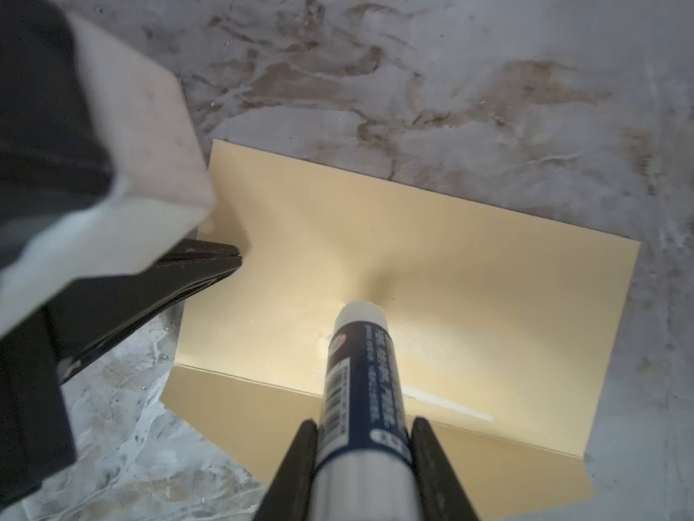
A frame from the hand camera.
<question>What depth would a depth sensor at the camera report for the surface at <582, 367>? Answer in inches. A rough figure will do.</question>
<answer>Approximately 7 inches.</answer>
<question>Guess how far the surface at <554, 274> is from the lens. Answer in inches. A rough figure will do.</question>
<answer>Approximately 7 inches.</answer>
<question>Okay, the surface at <416, 501> versus the surface at <340, 119>: which one's closer to the camera?</question>
<answer>The surface at <416, 501>.</answer>
